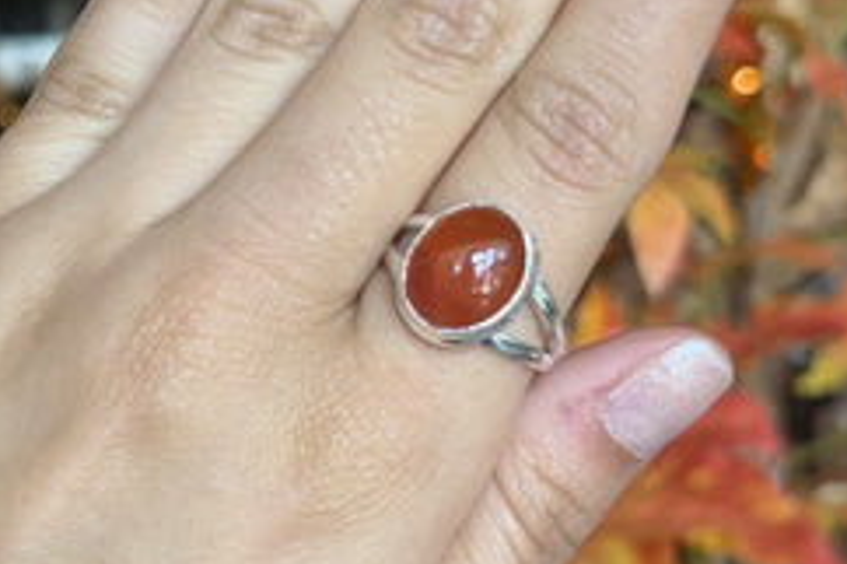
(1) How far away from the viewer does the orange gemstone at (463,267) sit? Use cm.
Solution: 33.2 centimeters.
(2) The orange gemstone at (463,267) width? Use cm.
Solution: 1.2 centimeters.
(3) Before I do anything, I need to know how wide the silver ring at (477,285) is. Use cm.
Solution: 2.1 centimeters.
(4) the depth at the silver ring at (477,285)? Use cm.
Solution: 33.1 centimeters.
